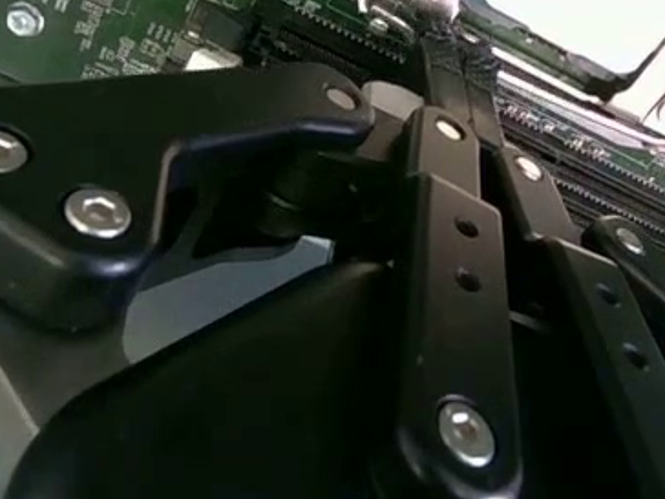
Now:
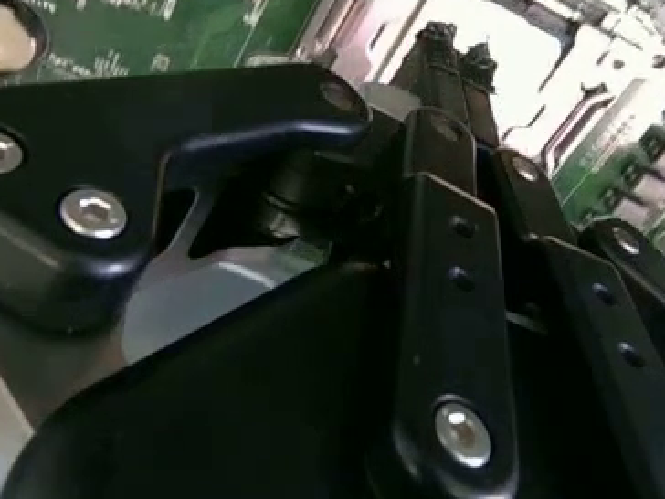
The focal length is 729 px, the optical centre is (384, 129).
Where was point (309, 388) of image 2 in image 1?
on the gripper
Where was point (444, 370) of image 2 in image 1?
on the gripper
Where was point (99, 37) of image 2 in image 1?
out of view
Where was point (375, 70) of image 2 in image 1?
out of view
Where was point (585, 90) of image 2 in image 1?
out of view
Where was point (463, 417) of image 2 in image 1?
on the gripper
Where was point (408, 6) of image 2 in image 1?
out of view
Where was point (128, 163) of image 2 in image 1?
on the gripper
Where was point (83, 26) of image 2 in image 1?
out of view
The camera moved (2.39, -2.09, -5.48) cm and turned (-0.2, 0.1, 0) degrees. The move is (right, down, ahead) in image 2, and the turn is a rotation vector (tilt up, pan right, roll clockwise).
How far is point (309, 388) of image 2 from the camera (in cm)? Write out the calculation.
In image 1: it moves with the camera, so can't triangulate
Estimated depth ~ 6.9 cm
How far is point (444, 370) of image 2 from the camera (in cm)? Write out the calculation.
In image 1: it moves with the camera, so can't triangulate
Estimated depth ~ 6.8 cm
